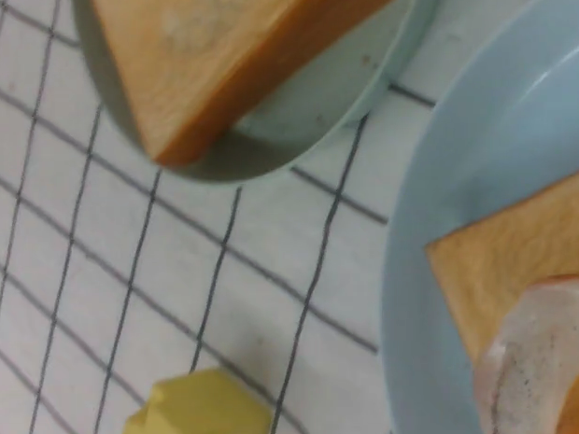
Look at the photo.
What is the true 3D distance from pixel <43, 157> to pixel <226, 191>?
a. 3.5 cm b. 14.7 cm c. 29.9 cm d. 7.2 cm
b
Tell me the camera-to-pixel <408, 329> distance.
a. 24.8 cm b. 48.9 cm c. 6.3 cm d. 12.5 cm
a
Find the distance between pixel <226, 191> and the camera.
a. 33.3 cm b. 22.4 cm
a
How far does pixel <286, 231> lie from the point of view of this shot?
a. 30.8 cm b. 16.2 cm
a
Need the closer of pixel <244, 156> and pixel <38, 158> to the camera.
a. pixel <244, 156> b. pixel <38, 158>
a
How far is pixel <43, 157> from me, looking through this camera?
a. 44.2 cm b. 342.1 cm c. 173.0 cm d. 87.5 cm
a
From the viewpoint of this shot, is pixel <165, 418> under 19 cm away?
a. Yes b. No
b
